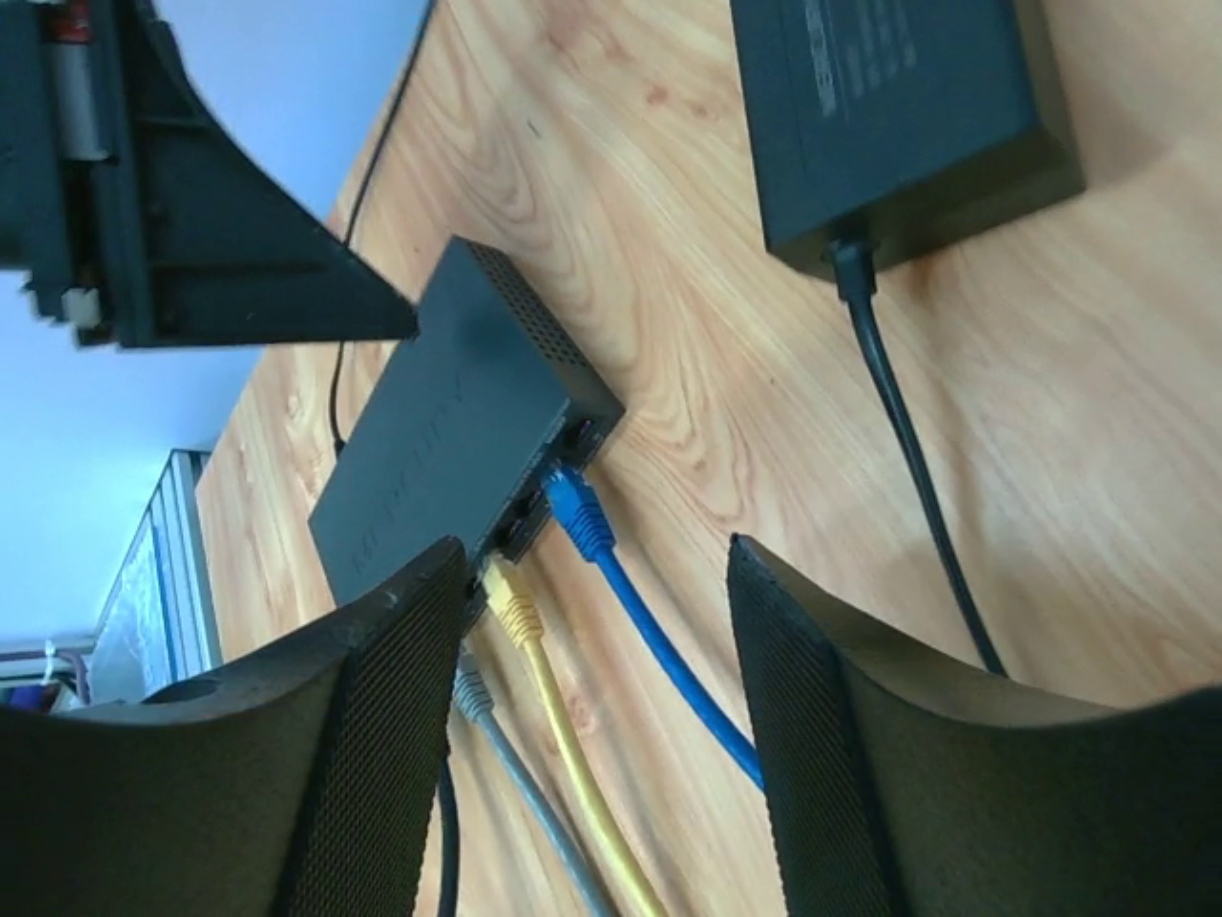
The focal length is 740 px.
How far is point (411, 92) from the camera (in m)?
0.365
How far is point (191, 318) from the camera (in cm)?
21.8
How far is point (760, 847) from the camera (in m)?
0.193
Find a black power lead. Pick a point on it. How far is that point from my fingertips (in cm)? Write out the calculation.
Where the fingertips would meet: pixel (597, 556), depth ≈ 14.9 cm
Black power lead: pixel (850, 256), depth ≈ 16.2 cm
Ahead = object depth - fingertip depth = 16.2 - 14.9 = 1.3 cm
Right of the fingertips ≈ 5.6 cm
Down from the fingertips ≈ -6.4 cm
Straight-line distance = √(ahead² + right² + down²) = √(1.3² + 5.6² + (-6.4)²) = 8.6 cm
